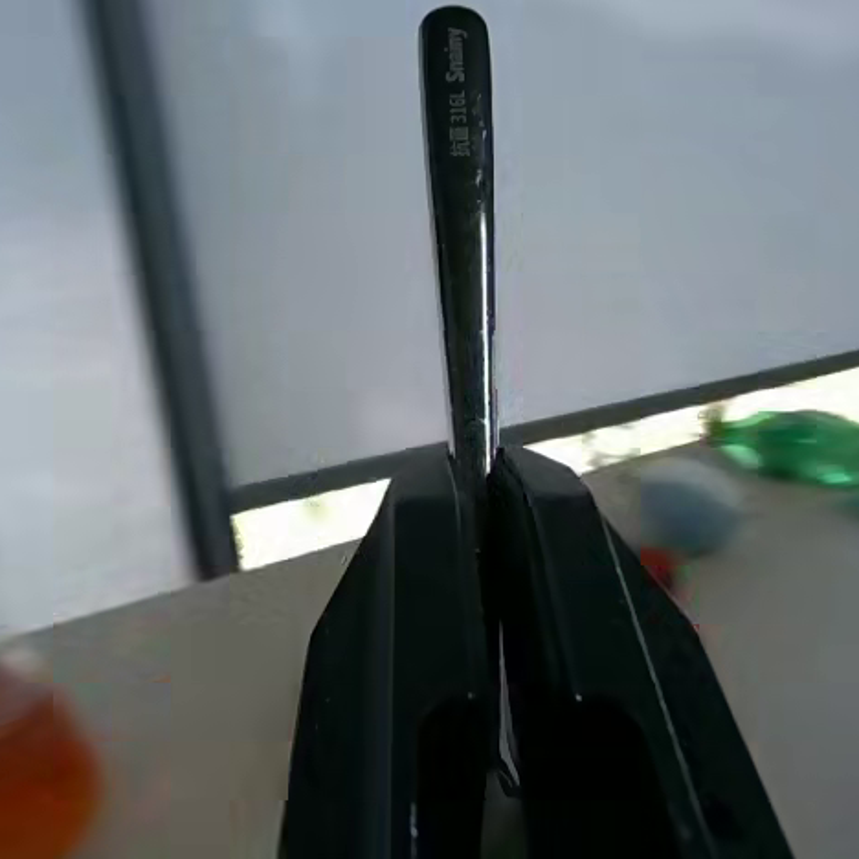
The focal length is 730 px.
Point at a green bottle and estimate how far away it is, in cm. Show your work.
Location: (812, 446)
Edges: (791, 478), (802, 411)
Size in the image = sqrt((802 - 791)^2 + (478 - 411)^2) = 68 px
True size: about 6.8 cm
Distance from the camera = focal length * true size / size in the image = 730 * 6.8 / 68 = 73.0 cm
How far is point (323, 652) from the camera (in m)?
0.07
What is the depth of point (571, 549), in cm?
7.1
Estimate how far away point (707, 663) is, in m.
0.06
